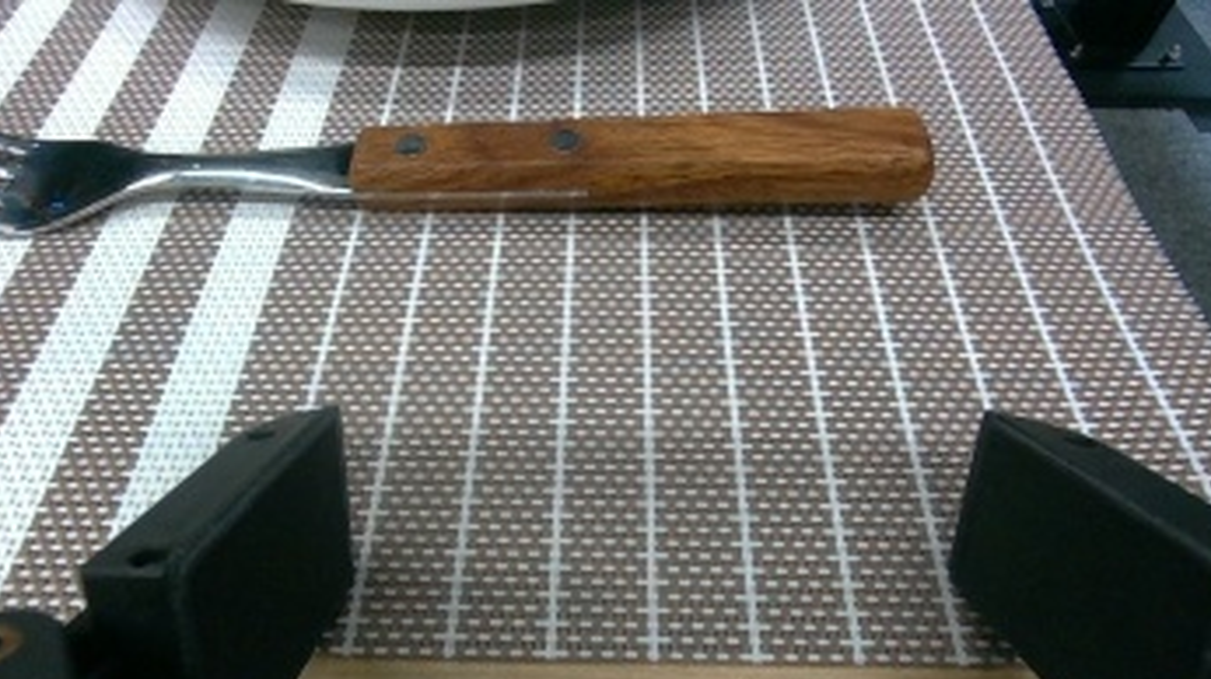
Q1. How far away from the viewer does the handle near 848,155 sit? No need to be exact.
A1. 12 cm.

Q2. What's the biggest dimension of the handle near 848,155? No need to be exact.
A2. 10 cm.

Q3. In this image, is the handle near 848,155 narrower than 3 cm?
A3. Yes.

